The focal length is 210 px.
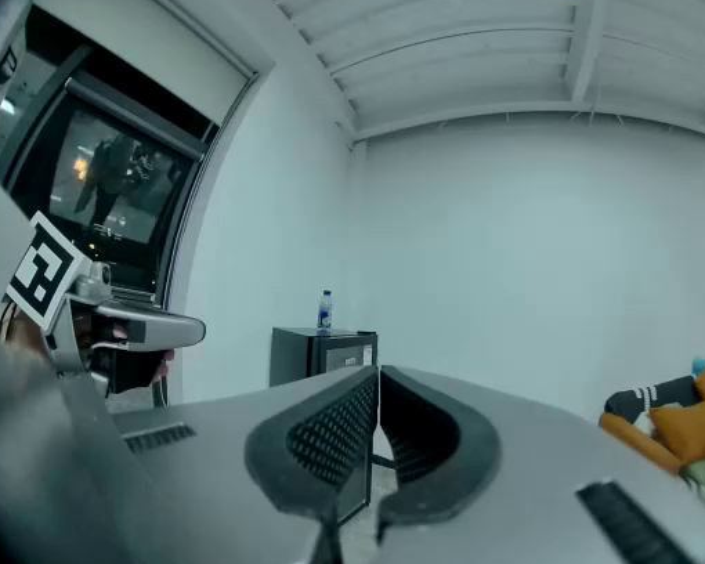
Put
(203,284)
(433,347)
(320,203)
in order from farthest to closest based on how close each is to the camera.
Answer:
1. (320,203)
2. (433,347)
3. (203,284)

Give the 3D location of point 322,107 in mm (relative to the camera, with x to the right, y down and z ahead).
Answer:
(-287, -1402, 1382)

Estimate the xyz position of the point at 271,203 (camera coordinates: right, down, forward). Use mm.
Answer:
(-456, -423, 1095)

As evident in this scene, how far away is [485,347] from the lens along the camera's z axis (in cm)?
105.1

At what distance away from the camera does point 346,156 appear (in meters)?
1.709

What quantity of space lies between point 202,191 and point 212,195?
0.114 meters

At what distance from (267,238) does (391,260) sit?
83.1 centimetres

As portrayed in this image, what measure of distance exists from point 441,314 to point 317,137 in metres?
1.547

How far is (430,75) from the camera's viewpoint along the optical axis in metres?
1.071

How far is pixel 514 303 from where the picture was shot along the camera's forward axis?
0.995 m

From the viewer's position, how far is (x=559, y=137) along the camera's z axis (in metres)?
0.869

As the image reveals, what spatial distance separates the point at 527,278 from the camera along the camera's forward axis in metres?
0.970

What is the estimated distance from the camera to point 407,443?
82 mm

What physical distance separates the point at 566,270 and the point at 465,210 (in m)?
0.748

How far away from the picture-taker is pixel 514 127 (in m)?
1.062

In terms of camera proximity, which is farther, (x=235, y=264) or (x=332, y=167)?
(x=332, y=167)

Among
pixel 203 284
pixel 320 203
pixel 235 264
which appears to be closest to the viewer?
pixel 203 284

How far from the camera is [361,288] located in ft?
5.096

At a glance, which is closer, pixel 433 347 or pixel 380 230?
pixel 433 347

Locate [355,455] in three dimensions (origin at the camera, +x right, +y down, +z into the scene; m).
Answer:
(-0.001, 0.086, 0.089)

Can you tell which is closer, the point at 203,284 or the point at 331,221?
the point at 203,284

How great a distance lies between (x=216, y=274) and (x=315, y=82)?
4.943 ft

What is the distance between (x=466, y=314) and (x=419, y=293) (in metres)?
0.329
